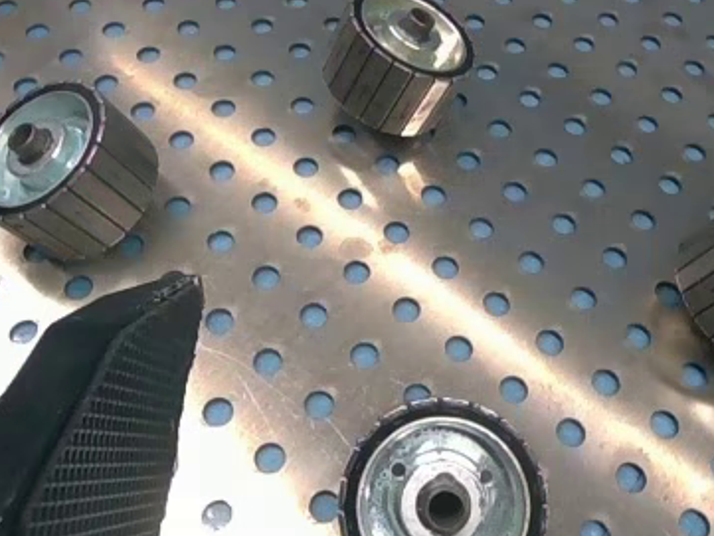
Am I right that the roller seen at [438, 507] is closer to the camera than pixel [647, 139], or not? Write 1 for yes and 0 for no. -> 1
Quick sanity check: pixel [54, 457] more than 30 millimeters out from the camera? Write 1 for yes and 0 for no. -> 1
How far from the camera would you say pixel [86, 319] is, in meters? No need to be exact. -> Approx. 0.08 meters
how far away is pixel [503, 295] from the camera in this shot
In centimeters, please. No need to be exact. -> Approx. 20 centimeters
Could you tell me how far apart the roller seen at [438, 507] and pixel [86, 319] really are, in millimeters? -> Approx. 88 millimeters
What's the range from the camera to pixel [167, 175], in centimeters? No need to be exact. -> Approx. 21 centimeters
